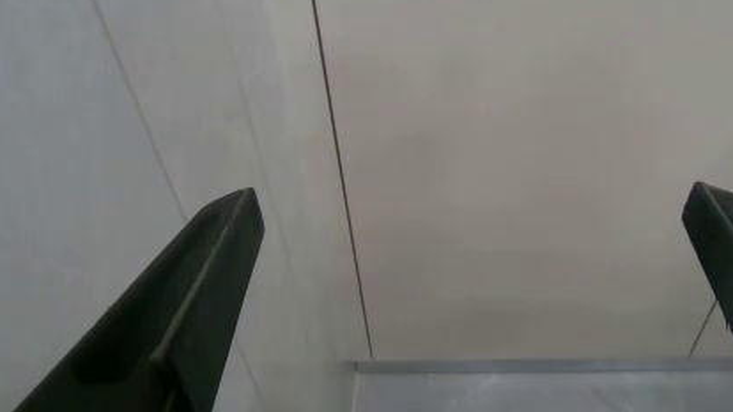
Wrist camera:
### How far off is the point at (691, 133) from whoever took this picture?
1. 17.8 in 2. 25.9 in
1

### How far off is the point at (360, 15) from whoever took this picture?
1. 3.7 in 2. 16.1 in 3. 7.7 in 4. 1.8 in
2

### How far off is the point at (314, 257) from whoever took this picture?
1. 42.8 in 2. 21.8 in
2

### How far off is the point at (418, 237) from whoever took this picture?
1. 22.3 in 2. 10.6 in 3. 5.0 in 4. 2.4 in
1

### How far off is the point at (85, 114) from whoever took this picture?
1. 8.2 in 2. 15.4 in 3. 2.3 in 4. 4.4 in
1

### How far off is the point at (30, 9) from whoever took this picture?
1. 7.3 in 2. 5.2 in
1

